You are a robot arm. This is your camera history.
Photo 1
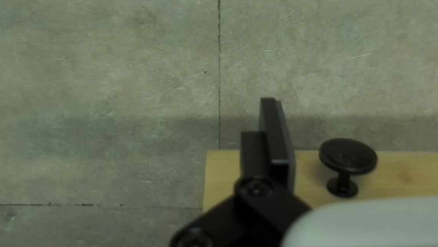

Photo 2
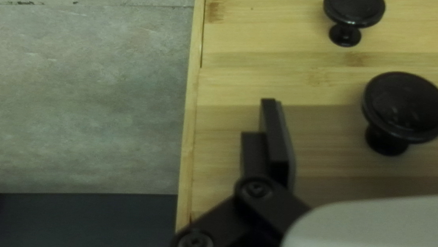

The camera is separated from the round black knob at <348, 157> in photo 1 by twenty-two centimetres.
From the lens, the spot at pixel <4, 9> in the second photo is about twenty-eight centimetres away.
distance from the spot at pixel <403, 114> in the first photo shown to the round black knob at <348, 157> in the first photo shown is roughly sixteen centimetres
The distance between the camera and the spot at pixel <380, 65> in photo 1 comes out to thirty-three centimetres.
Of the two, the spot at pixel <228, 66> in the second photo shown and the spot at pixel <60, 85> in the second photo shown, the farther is the spot at pixel <60, 85> in the second photo shown.
